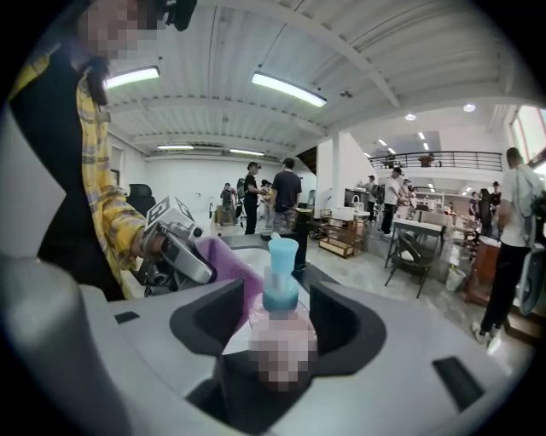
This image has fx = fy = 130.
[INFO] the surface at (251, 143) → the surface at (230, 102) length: 1.9 m.
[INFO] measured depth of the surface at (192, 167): 4.3 m.
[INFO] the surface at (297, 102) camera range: 2.0 m.
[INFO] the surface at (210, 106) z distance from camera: 1.8 m.
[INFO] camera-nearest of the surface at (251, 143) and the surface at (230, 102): The surface at (230, 102).
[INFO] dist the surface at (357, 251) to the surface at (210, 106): 4.0 m.
